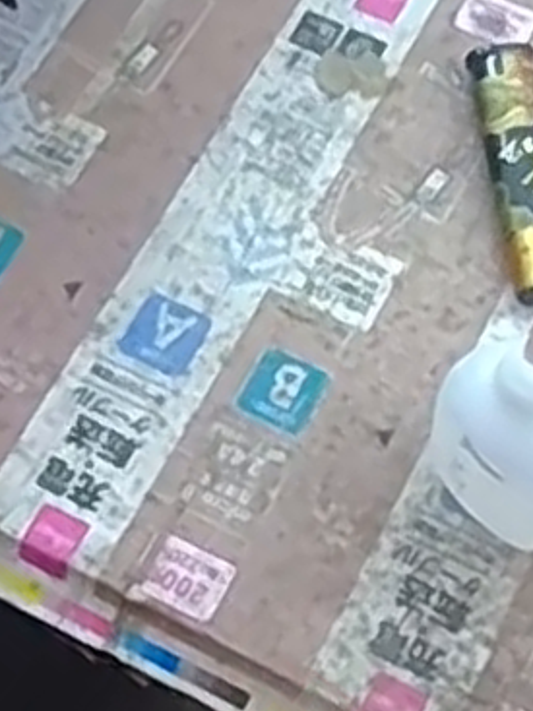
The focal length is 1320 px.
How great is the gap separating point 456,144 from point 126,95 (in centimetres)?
9.8

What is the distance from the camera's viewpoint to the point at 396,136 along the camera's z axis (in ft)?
1.26

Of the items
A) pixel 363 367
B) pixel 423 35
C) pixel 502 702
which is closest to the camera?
pixel 502 702

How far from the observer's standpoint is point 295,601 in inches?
13.10

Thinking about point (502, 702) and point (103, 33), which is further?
point (103, 33)

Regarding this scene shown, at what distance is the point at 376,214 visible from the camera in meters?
0.37

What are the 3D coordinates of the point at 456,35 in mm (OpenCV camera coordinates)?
(57, -96, 394)

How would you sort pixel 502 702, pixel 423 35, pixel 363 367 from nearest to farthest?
pixel 502 702
pixel 363 367
pixel 423 35

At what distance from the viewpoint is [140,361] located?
36.1 cm

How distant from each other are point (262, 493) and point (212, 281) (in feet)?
0.20

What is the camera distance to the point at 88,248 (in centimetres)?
37.6

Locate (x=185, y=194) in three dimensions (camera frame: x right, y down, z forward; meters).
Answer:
(-0.023, -0.046, 0.379)

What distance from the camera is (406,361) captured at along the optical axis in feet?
1.16

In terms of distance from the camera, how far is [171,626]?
1.098 feet

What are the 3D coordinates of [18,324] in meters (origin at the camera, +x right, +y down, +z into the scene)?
(-0.067, -0.009, 0.368)

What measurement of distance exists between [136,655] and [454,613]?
81 mm

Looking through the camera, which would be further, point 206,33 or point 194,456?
point 206,33

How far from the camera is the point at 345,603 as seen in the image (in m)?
0.33

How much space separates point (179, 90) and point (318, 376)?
3.95 inches

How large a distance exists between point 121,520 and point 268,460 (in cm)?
4.1

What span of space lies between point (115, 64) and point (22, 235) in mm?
61

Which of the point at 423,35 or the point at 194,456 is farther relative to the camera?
the point at 423,35

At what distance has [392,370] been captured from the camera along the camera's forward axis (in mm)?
354
